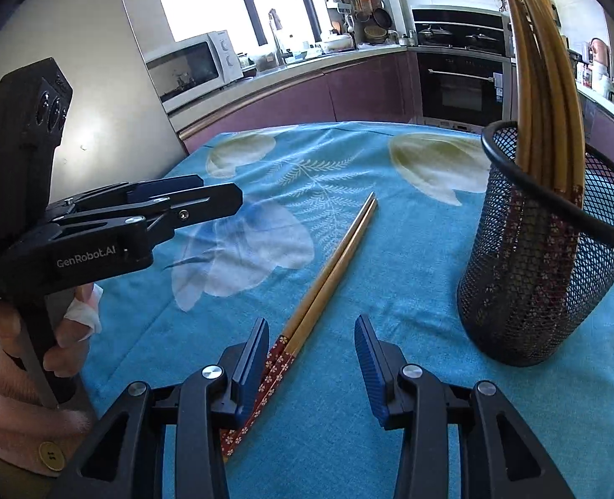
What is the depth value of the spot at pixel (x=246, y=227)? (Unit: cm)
22.9
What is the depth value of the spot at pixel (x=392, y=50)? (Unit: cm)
137.6
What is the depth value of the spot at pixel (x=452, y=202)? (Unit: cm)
18.7
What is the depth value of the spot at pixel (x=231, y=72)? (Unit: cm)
77.6
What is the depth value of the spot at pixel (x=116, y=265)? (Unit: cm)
7.6
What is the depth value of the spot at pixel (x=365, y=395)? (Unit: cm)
10.9
